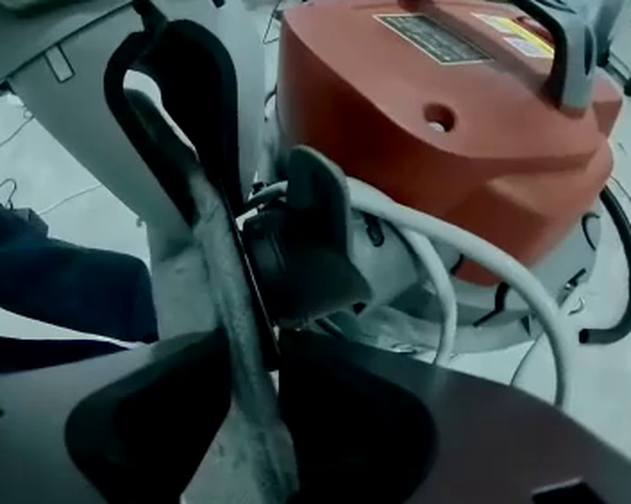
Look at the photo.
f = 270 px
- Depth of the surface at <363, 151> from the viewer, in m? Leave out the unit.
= 0.103
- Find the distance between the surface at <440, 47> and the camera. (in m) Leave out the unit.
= 0.111
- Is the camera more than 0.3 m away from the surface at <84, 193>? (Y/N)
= Y
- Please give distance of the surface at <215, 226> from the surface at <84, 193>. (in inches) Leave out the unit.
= 33.1
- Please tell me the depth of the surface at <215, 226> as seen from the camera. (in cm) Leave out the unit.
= 10.9
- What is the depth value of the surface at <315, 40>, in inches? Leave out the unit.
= 4.1
